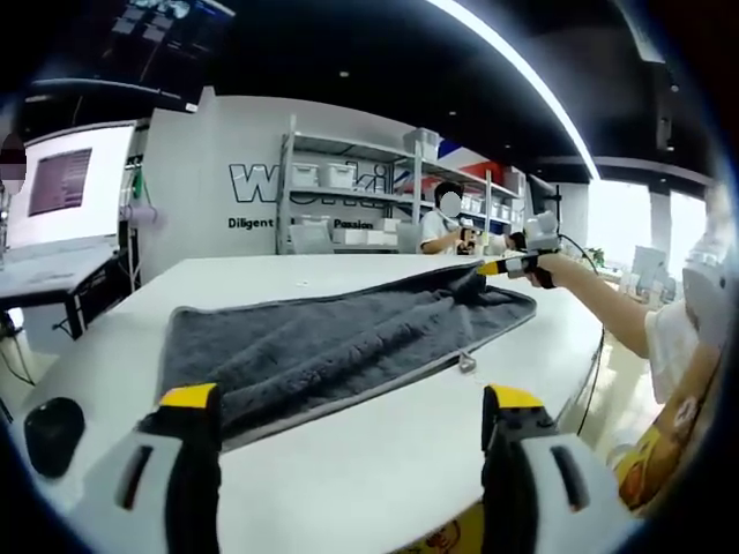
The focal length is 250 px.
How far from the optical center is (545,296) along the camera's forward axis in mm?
676

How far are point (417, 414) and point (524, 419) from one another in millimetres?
170

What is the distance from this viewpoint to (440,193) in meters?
1.878

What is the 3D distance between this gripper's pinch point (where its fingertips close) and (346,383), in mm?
126

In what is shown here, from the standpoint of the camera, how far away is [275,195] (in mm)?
2475

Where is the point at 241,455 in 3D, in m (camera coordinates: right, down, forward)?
(-0.099, 0.142, 0.140)

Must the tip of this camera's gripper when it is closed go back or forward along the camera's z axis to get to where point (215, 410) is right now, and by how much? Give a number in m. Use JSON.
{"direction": "back", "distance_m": 0.040}

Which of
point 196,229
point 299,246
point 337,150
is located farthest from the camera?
point 337,150

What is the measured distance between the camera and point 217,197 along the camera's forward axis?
2.140m

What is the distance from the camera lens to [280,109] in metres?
2.197

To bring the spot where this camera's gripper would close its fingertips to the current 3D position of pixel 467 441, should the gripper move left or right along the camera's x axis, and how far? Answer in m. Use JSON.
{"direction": "right", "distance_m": 0.095}

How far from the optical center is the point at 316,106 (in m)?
2.382

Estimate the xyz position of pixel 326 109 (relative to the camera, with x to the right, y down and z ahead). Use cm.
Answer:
(-46.3, -209.1, 244.2)

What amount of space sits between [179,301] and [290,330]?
0.341 meters

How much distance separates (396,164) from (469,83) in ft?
4.967

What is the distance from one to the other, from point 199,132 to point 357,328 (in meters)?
2.735

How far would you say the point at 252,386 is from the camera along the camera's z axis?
19.8cm

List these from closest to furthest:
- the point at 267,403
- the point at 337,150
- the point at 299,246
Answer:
the point at 267,403, the point at 299,246, the point at 337,150

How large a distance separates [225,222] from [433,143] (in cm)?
265.3

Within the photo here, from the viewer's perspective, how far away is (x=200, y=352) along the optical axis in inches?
10.31

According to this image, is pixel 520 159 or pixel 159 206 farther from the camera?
pixel 520 159

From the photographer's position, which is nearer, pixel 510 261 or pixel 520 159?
pixel 510 261

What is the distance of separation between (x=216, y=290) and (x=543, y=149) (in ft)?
16.844

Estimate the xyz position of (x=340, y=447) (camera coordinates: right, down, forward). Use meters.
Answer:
(-0.020, 0.140, 0.167)

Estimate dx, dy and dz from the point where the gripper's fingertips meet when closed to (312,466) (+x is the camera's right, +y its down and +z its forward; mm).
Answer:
(-37, 94, 19)

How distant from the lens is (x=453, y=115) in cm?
272.4

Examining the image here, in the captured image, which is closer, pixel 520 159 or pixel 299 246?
pixel 299 246
